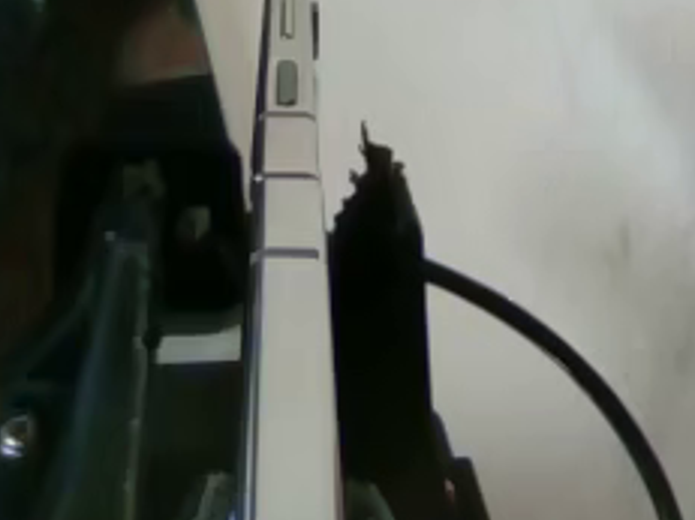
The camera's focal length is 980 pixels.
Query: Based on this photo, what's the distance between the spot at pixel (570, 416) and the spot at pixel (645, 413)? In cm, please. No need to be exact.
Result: 5 centimetres
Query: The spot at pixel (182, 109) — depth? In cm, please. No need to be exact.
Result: 50 centimetres
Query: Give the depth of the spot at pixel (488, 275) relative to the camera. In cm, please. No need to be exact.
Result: 60 centimetres
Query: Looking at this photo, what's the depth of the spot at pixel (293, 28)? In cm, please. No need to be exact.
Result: 14 centimetres
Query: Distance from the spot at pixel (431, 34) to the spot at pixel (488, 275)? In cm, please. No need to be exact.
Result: 18 centimetres
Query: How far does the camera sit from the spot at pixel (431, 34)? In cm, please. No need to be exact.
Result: 46 centimetres
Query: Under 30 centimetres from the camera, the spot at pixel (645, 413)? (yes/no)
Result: No
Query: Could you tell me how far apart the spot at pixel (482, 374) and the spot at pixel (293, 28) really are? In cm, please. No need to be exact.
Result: 55 centimetres
